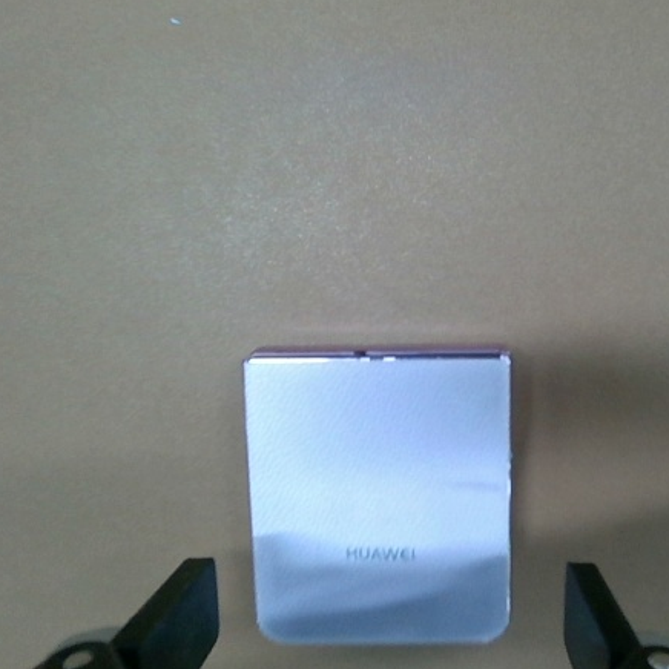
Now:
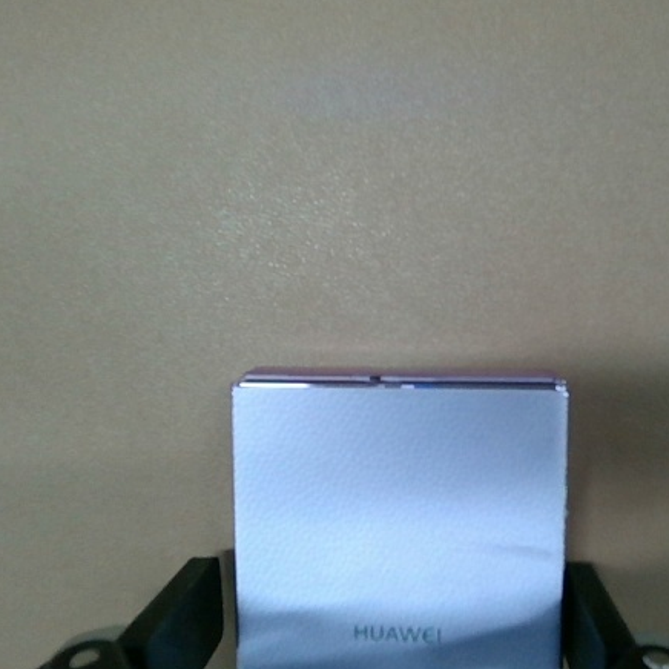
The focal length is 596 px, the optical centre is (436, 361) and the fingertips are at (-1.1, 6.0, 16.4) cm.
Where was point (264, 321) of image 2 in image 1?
[265, 308]
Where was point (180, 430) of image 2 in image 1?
[198, 399]
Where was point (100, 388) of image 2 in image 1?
[130, 368]
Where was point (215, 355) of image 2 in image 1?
[226, 337]
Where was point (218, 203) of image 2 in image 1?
[224, 211]
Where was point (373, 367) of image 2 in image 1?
[356, 344]
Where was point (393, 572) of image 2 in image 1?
[376, 505]
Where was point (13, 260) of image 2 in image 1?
[52, 260]
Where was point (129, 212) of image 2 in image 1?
[149, 220]
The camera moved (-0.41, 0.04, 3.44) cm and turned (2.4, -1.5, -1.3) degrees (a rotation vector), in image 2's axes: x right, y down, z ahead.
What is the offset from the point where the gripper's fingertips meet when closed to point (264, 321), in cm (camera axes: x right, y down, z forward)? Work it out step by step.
Match in image 1: (265, 308)
Lens distortion: small
With the camera's turn undone = (265, 308) rotated by (-2.4, 1.5, 1.3) degrees = (283, 330)
Shift in x = 283 - 264 = 19 px
Pixels from centre = 283 - 436 = -153 px
Depth = (focal length · move right - pixels from centre · move ahead) / shift = (596 · (-0.41) - (-153) · 3.44) / 19 = (-244.36 - (-526.32)) / 19 = 281.96 / 19 = 14.8 cm
Right of the camera = (x - centre x) · depth / focal length = (264 - 436) · 14.8 / 596 = -4.3 cm
Down from the camera = (y - centre y) · depth / focal length = (321 - 361) · 14.8 / 596 = -1.0 cm
From the fingertips = (right, down, depth) - fingertips = (-4.3, -1.0, 14.8) - (-1.1, 6.0, 16.4) = (-3.2, -7.0, -1.6) cm
Between the fingers? no
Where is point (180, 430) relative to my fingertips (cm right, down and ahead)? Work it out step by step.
Match in image 1: (198, 399)
Lens distortion: small
With the camera's turn undone = (198, 399) rotated by (-2.4, 1.5, 1.3) degrees = (214, 418)
Shift in x = 214 - 180 = 34 px
Pixels from centre = 214 - 436 = -222 px
Depth = (focal length · move right - pixels from centre · move ahead) / shift = (596 · (-0.41) - (-222) · 3.44) / 34 = (-244.36 - (-763.68)) / 34 = 519.32 / 34 = 15.3 cm
Right of the camera = (x - centre x) · depth / focal length = (180 - 436) · 15.3 / 596 = -6.6 cm
Down from the camera = (y - centre y) · depth / focal length = (430 - 361) · 15.3 / 596 = 1.8 cm
From the fingertips = (right, down, depth) - fingertips = (-6.6, 1.8, 15.3) - (-1.1, 6.0, 16.4) = (-5.5, -4.2, -1.1) cm
Between the fingers? no
